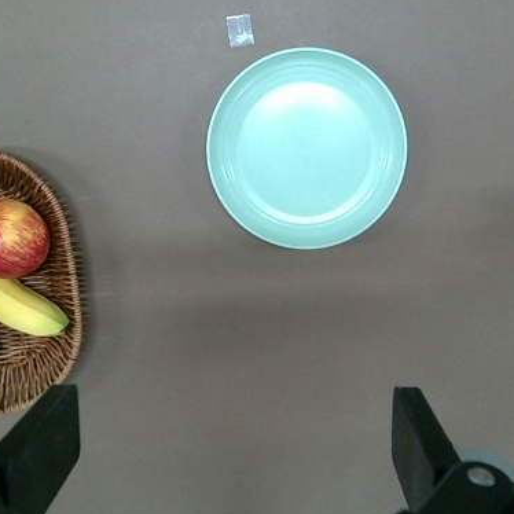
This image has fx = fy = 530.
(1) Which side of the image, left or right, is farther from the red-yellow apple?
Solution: Right.
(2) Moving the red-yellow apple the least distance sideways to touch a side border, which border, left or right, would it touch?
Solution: Left.
